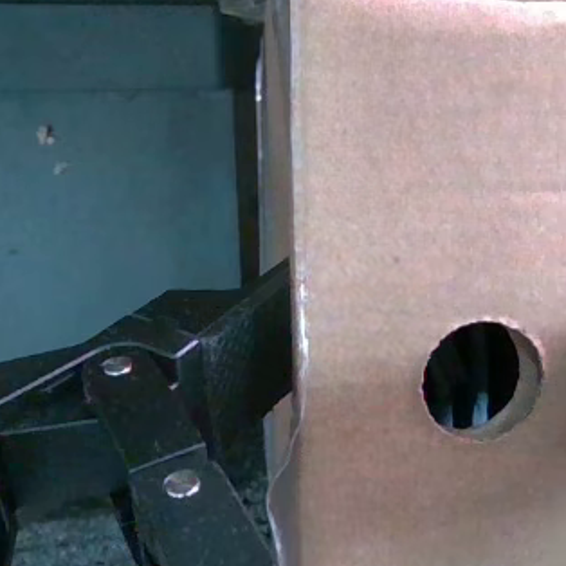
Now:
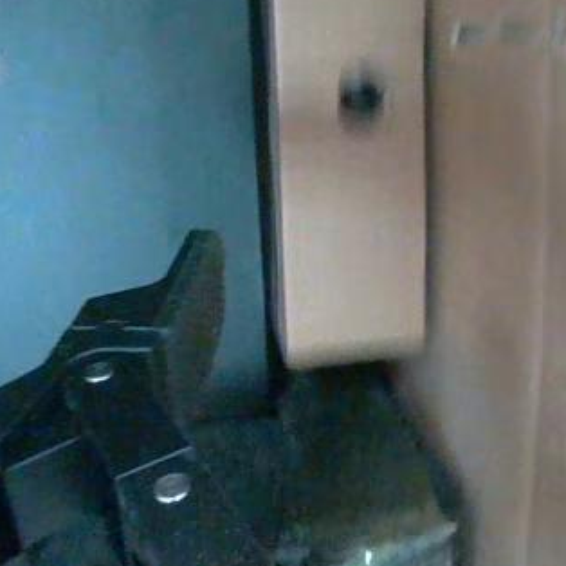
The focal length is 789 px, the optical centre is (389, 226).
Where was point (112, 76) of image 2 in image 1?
[138, 172]
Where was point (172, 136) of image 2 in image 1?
[177, 213]
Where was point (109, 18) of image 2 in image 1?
[138, 134]
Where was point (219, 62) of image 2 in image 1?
[211, 163]
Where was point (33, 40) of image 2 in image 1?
[87, 148]
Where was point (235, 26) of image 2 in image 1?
[223, 138]
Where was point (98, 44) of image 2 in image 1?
[130, 150]
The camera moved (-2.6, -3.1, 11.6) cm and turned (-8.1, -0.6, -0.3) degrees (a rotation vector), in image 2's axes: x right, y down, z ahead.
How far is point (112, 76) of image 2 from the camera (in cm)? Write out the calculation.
Same point in image 1: (138, 172)
Lens distortion: small
With the camera's turn undone = (138, 172) rotated by (8.1, 0.6, 0.3) degrees = (143, 57)
Parallax in x = 143 - 112 = 31 px
Pixels from centre = 143 - 389 = -246 px
Depth = (focal length * move right - pixels from centre * move ahead) / parallax = (789 * (-2.6) - (-246) * 11.6) / 31 = (-2051.4 - (-2853.6)) / 31 = 802.2 / 31 = 25.9 cm
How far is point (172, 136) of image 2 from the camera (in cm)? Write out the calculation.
Same point in image 1: (177, 213)
Lens distortion: small
With the camera's turn undone = (177, 213) rotated by (8.1, 0.6, 0.3) degrees = (184, 99)
Parallax in y = 99 - 136 = -37 px
Pixels from centre = 99 - 226 = -127 px
Depth = (focal length * move down - pixels from centre * move ahead) / parallax = (789 * (-3.1) - (-127) * 11.6) / (-37) = (-2445.9 - (-1473.2)) / (-37) = -972.7 / (-37) = 26.3 cm
